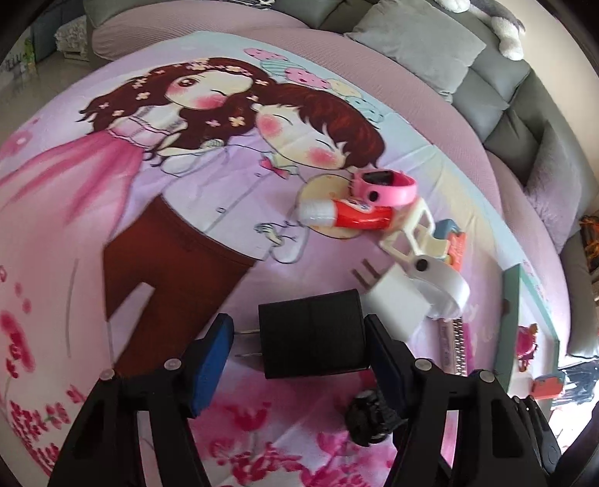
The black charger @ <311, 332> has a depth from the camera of 0.106 m.
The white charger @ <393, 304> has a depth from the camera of 0.133 m.
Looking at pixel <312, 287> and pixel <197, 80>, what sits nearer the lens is pixel <312, 287>.
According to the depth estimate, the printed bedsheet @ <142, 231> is 0.121 m from the camera.
